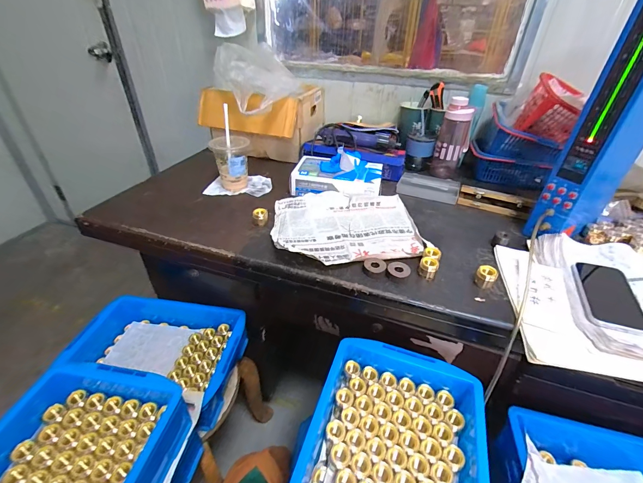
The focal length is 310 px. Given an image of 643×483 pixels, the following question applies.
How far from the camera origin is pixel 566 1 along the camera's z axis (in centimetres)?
72.1

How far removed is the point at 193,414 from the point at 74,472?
0.166 m

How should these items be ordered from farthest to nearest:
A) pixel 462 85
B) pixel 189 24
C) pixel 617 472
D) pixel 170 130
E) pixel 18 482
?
1. pixel 170 130
2. pixel 189 24
3. pixel 462 85
4. pixel 617 472
5. pixel 18 482

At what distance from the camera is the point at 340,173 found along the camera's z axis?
748 mm

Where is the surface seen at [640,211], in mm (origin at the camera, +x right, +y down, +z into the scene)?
(738, -70, 708)

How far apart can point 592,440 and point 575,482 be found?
8.8cm

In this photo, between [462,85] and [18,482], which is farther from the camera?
[462,85]

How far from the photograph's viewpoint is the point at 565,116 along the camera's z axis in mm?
688

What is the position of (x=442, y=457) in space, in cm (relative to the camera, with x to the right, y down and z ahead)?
(17.8, 31.7, 46.2)

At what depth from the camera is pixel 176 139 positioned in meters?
1.323

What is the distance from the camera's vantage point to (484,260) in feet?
1.943

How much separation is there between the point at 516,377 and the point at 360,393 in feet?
1.085

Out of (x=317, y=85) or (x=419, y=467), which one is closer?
(x=419, y=467)

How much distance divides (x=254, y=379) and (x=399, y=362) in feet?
1.551

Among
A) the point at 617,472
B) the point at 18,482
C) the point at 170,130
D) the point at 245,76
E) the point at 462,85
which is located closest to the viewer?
the point at 18,482

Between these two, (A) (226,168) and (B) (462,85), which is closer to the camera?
(A) (226,168)

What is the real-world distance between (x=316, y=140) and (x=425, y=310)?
1.872 feet

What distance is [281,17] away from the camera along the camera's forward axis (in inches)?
37.67

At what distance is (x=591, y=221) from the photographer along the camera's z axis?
676 mm

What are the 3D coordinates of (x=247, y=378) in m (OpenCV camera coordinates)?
(-0.198, 0.362, 0.832)

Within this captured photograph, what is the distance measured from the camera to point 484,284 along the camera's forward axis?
1.761 ft

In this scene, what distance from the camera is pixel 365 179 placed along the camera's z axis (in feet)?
2.419

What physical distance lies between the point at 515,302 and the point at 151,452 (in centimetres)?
59.2
